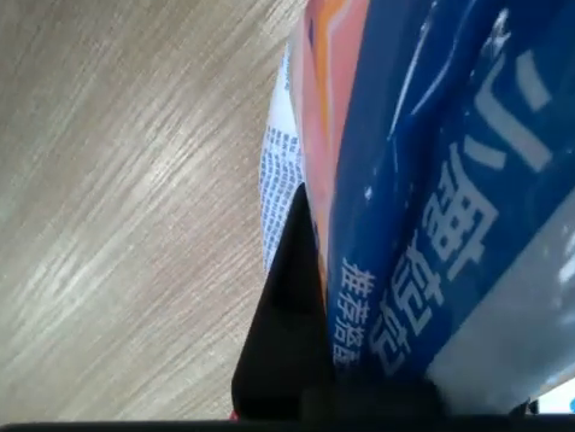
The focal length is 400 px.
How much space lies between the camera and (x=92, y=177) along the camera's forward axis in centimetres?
18.7

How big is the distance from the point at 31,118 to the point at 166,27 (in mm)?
78

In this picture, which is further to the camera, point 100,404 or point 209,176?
point 100,404

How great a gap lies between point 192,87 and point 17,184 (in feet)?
0.338

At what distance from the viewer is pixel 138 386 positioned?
22.3 centimetres

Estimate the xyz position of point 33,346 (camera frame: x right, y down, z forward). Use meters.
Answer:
(-0.142, 0.073, 0.230)

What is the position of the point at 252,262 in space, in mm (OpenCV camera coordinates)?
(-16, 21, 183)

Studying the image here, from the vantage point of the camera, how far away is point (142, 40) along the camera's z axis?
0.162 m

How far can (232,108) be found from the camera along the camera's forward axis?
0.533 ft

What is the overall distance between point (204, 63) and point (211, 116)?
2.1 cm

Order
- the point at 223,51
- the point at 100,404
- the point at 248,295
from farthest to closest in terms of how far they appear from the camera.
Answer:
the point at 100,404 → the point at 248,295 → the point at 223,51

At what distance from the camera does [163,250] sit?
191mm

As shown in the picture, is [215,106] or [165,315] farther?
[165,315]

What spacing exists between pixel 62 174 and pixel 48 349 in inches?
4.13

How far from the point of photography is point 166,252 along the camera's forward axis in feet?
0.627

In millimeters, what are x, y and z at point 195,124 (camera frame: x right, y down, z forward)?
(-38, -38, 168)

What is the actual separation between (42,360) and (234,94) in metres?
0.189

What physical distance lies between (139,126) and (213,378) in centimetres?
13.1

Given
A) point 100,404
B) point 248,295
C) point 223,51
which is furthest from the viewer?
point 100,404

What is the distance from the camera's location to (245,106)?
161 millimetres

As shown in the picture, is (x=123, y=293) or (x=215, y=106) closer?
(x=215, y=106)

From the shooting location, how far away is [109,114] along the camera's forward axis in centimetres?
17.5

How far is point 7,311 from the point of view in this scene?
0.740ft
